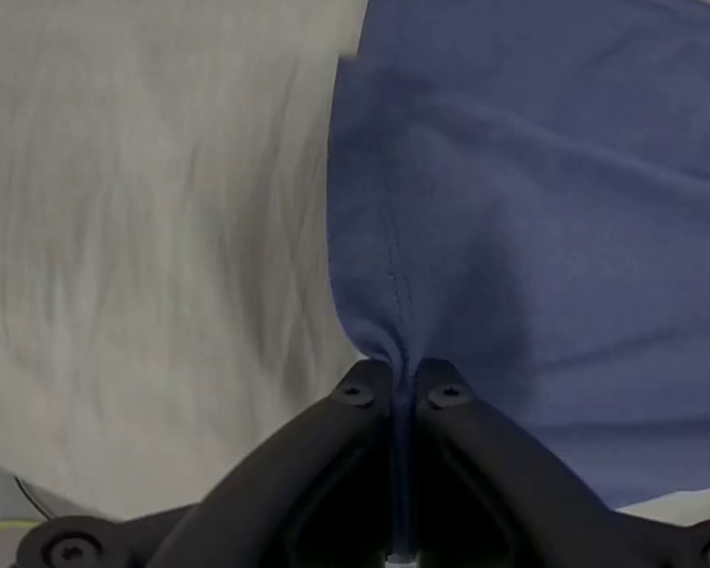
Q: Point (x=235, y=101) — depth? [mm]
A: About 199 mm.
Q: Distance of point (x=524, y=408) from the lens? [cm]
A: The camera is 16.5 cm from point (x=524, y=408).
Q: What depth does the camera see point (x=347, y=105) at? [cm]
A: It's about 19.0 cm away.
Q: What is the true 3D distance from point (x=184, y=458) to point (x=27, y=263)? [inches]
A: Somewhere around 4.2 in.
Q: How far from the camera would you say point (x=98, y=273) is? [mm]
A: I'd say 181 mm.
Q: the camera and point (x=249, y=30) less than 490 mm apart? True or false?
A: True.
